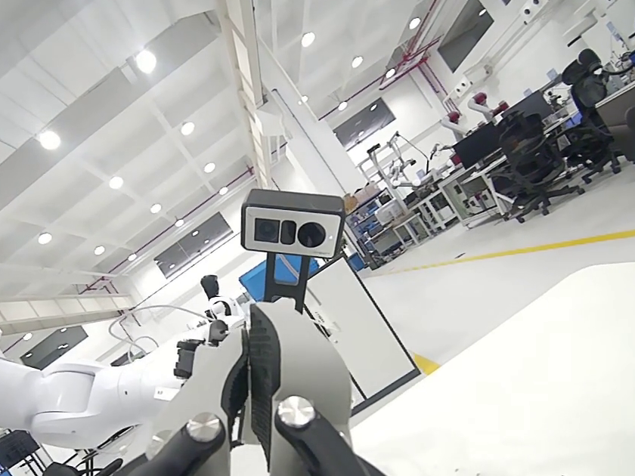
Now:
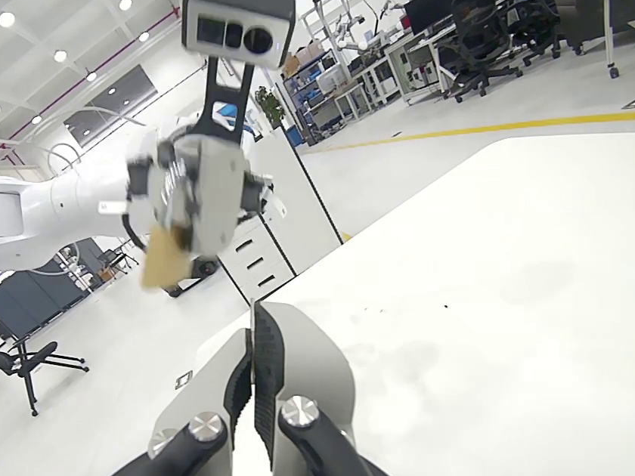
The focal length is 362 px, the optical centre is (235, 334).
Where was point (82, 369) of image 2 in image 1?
out of view
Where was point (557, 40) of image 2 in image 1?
[615, 157]
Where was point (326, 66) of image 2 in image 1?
[382, 202]
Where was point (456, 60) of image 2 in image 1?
[512, 185]
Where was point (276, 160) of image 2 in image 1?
[341, 287]
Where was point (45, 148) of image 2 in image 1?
[134, 280]
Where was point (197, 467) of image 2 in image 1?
on the gripper
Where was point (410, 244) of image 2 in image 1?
[500, 389]
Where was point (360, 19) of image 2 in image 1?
[412, 161]
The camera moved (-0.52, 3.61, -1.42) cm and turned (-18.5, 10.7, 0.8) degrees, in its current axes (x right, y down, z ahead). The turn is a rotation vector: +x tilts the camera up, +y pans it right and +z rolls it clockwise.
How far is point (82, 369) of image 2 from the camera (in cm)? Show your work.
In image 1: out of view, so can't triangulate
Depth by eye ~ 413.9 cm
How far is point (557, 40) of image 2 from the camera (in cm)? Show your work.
In image 1: (615, 157)
Lens distortion: too large to triangulate
Depth by eye ~ 343.3 cm
